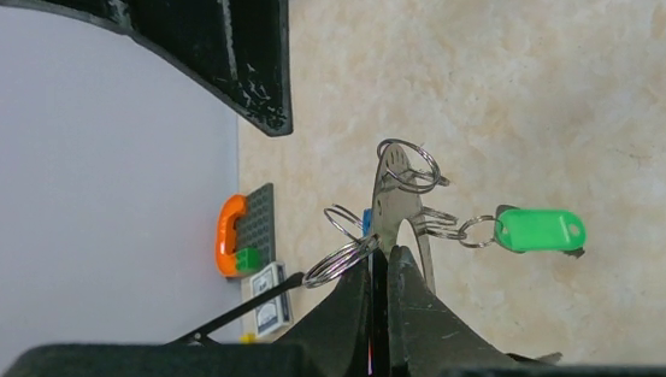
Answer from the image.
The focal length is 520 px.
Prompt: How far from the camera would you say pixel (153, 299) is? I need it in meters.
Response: 0.776 m.

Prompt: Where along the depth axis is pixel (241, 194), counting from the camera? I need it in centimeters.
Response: 88.3 cm.

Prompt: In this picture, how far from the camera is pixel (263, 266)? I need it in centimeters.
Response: 77.5 cm.

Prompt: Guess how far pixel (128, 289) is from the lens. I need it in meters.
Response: 0.760 m.

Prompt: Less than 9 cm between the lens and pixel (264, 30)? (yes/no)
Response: No.

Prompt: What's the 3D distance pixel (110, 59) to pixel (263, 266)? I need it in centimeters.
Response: 41.8 cm.

